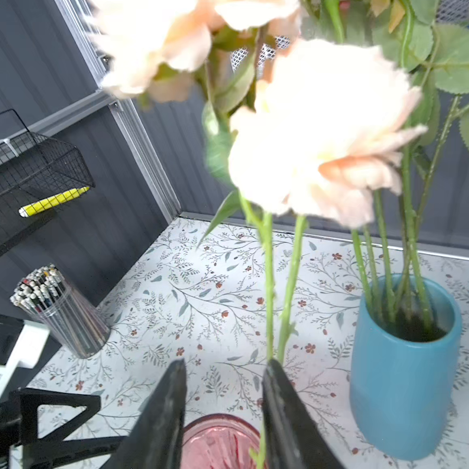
Operator: A point further along the ray from the stem at x=392, y=312 past the peach rose at x=319, y=142 lies on which side of the peach rose at x=319, y=142, left or right?
A. left B. right
Robot: A
Operator: Scanning sideways across the image, starting from which edge, right or left, would the peach rose at x=319, y=142 turn up sooner?
A. left B. right
Robot: B
Operator: Suppose the peach rose at x=319, y=142 and the teal opaque vase at x=403, y=373 were shifted, keeping their distances from the camera, so it looked straight through both. Which would be in front, the peach rose at x=319, y=142 or the teal opaque vase at x=403, y=373?
A. the peach rose B. the teal opaque vase
Robot: A
Operator: After mirroring the image left-to-right, on which side of the gripper, left or right, would the stem at x=392, y=312 sit?
A. left B. right
Robot: A
